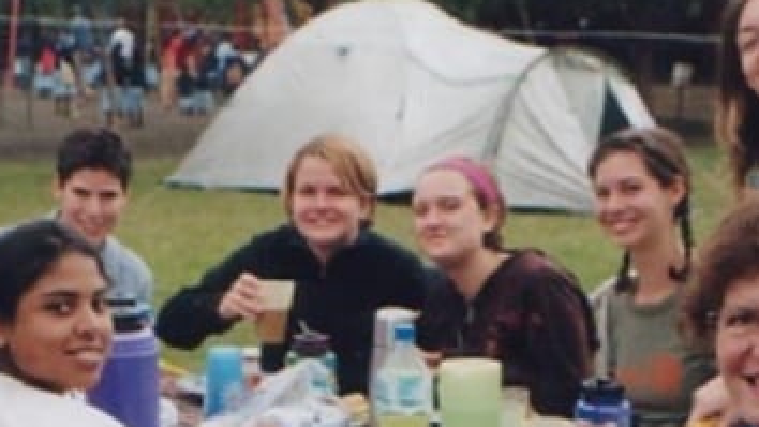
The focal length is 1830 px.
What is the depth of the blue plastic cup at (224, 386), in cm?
412.7
